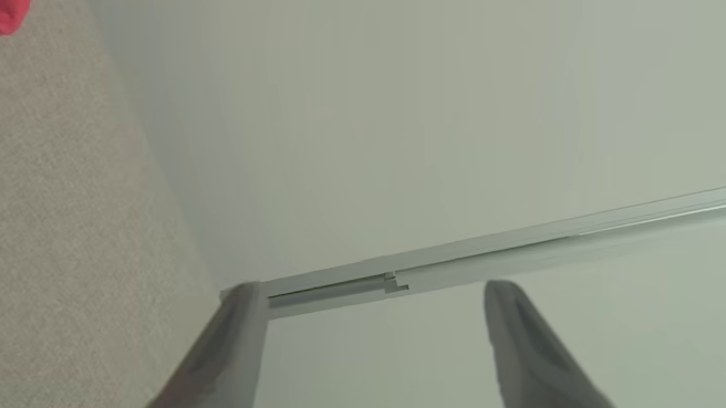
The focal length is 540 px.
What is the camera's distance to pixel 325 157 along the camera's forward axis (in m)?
0.671

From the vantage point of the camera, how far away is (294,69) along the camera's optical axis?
62.6 centimetres

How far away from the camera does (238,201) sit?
69.5cm

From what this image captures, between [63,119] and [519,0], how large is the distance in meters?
0.486

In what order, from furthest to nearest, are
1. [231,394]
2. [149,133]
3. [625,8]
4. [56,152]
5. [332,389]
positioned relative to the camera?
[332,389], [149,133], [625,8], [56,152], [231,394]

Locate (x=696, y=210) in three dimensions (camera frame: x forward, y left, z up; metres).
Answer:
(0.705, -0.444, -0.008)

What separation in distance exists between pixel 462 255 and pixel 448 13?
0.308 meters

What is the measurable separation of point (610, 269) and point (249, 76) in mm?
538

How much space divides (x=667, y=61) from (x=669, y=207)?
194 mm

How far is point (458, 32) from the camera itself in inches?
24.09

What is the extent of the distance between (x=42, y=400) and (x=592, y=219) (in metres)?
0.670

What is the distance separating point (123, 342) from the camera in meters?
0.263

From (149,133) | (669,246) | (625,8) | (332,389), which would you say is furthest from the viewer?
(332,389)

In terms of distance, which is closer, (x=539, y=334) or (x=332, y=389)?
(x=539, y=334)

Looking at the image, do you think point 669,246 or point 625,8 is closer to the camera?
point 625,8

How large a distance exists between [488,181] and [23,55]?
53.3 cm

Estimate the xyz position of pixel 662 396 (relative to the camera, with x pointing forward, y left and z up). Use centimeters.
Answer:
(83.2, -48.5, -31.1)

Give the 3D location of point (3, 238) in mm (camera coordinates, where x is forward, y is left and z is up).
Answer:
(207, 135, -13)

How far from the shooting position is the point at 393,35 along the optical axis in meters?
0.614

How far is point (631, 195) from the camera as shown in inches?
27.36

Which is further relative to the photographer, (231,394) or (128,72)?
(128,72)

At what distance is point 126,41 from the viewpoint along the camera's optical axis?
61.3 cm

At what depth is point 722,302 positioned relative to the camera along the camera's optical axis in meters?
0.758
